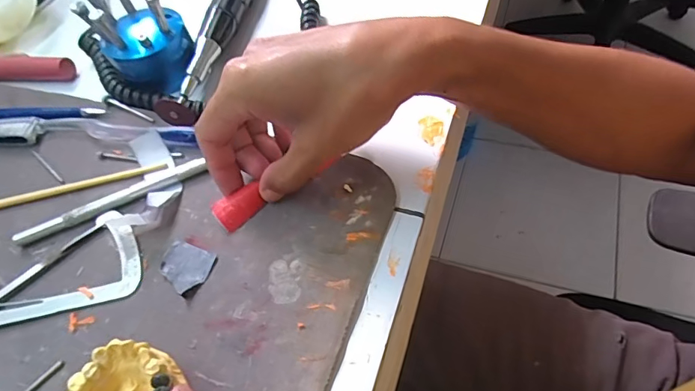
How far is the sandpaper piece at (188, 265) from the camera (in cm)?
25.6
